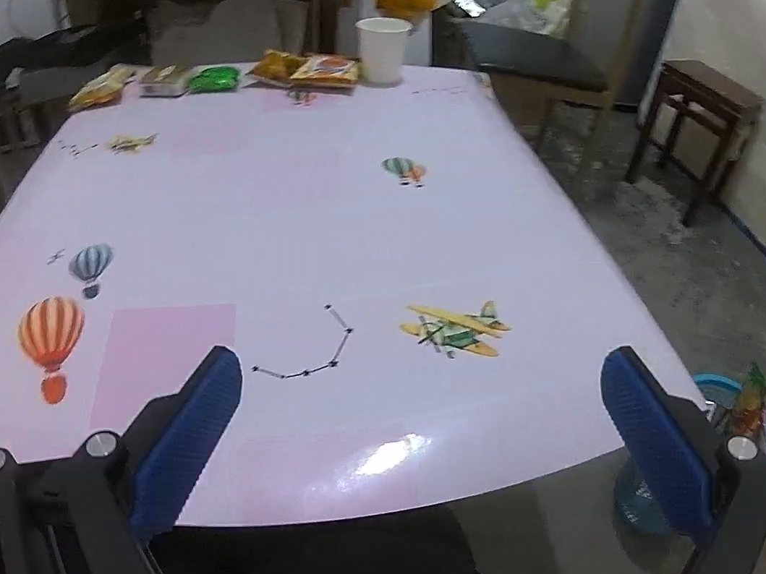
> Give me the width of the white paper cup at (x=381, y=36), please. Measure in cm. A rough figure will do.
About 6 cm.
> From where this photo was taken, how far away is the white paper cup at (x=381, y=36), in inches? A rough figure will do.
About 21 in.
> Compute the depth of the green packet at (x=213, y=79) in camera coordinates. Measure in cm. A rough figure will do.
About 53 cm.
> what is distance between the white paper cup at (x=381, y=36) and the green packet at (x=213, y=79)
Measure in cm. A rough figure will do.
About 23 cm.
